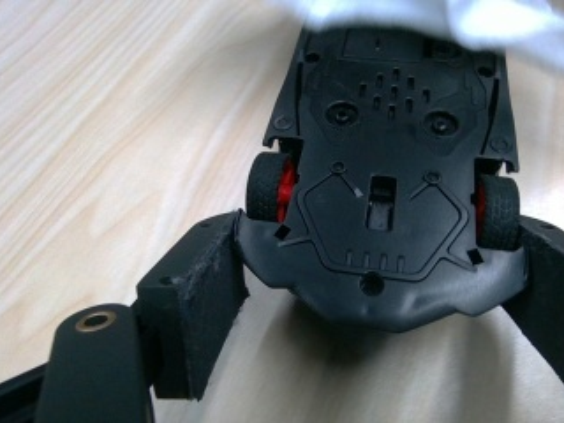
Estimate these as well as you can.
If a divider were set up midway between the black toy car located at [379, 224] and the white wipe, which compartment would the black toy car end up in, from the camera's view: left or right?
left
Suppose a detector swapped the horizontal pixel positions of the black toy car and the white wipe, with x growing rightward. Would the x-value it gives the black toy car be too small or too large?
too large
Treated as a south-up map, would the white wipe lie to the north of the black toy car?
no
